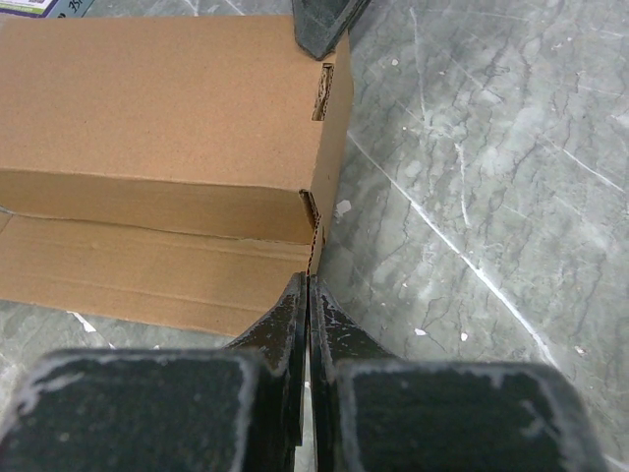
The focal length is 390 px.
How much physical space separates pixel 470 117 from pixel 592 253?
0.087 m

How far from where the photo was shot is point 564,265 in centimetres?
16.3

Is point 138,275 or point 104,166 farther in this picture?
point 138,275

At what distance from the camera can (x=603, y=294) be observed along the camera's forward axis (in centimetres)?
15.7

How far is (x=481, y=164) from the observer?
188 mm

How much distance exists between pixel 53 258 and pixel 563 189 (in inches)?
9.51

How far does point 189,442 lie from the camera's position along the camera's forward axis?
3.0 cm

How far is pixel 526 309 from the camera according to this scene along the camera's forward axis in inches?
6.24

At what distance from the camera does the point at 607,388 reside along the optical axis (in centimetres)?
14.3

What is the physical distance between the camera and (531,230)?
171 mm

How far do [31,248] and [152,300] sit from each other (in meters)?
0.070

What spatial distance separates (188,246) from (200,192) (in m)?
0.043

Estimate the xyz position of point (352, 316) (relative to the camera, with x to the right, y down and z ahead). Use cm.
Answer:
(1.7, 3.4, 16.7)

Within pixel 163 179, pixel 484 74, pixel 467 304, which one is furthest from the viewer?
pixel 484 74

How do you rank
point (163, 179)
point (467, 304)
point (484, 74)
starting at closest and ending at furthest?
point (163, 179)
point (467, 304)
point (484, 74)

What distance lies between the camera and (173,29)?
0.557ft

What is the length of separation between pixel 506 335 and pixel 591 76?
14.9cm

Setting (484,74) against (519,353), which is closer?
(519,353)

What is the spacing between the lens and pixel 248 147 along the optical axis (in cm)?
14.0

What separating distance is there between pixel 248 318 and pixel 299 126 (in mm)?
82

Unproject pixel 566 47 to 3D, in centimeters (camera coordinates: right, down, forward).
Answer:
(14.0, -10.5, 21.0)

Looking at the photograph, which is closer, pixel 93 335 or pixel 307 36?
pixel 307 36

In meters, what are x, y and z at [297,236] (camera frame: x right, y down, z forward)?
(-0.007, -0.001, 0.166)
